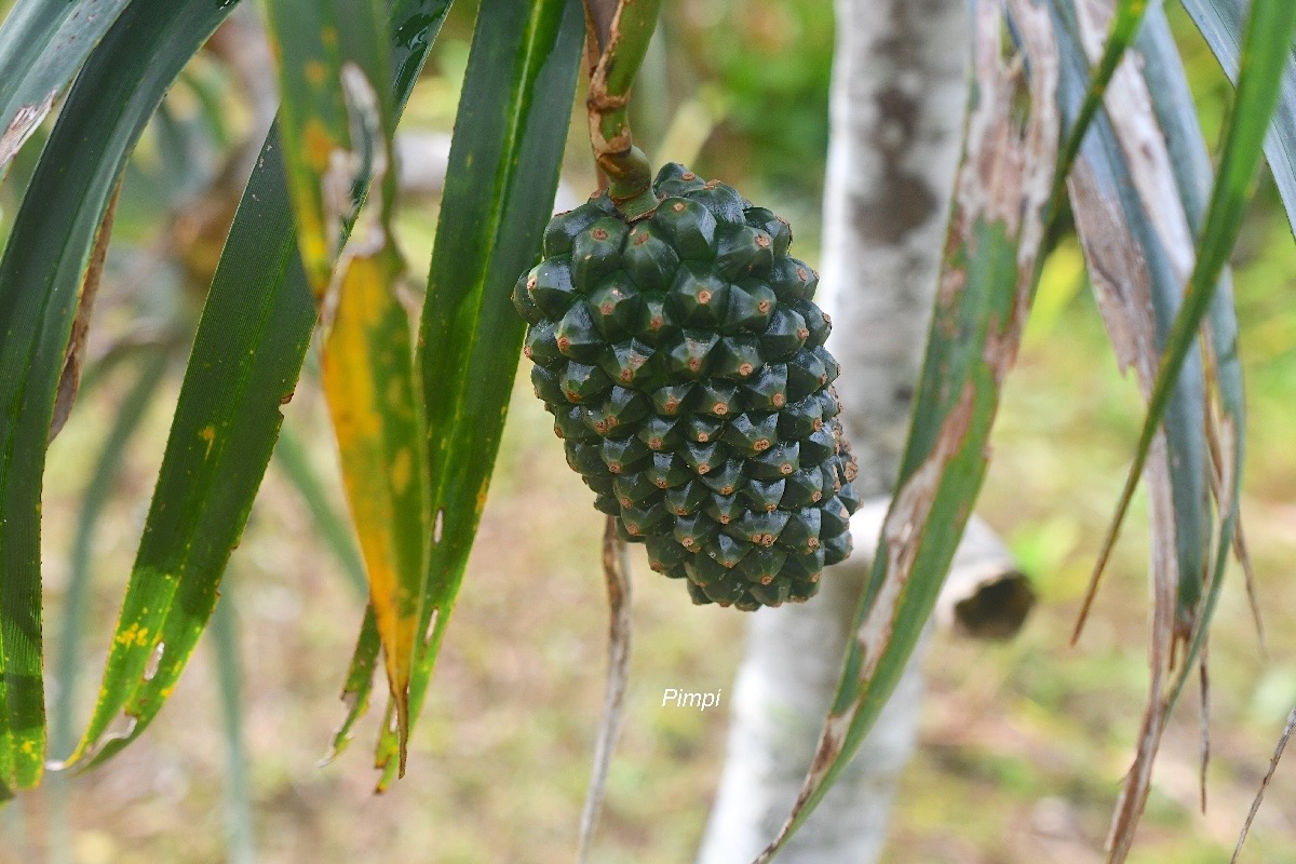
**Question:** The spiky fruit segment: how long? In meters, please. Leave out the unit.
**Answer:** 0.180

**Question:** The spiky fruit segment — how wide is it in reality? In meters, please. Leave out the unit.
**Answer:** 0.117

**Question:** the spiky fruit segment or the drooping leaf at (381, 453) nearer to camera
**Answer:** drooping leaf

